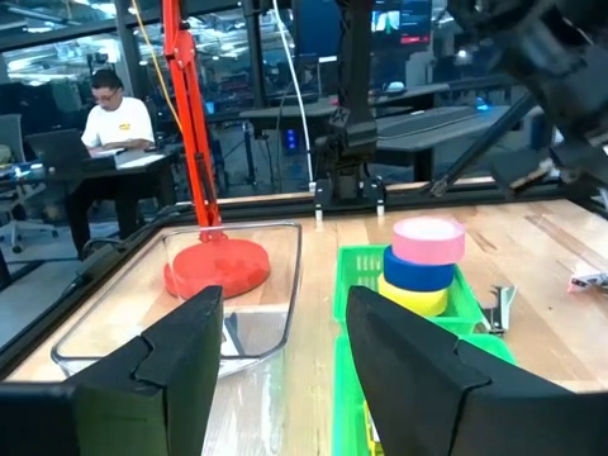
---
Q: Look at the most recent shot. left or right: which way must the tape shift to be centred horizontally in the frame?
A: left
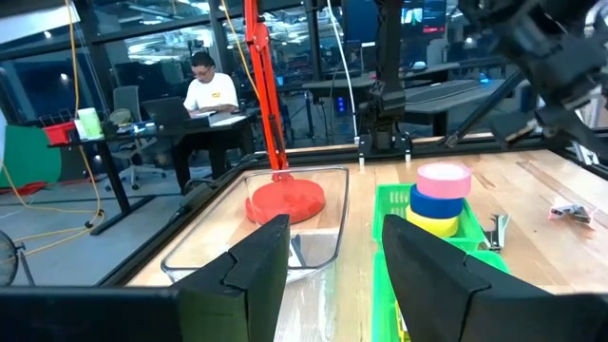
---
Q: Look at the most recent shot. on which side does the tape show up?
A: right
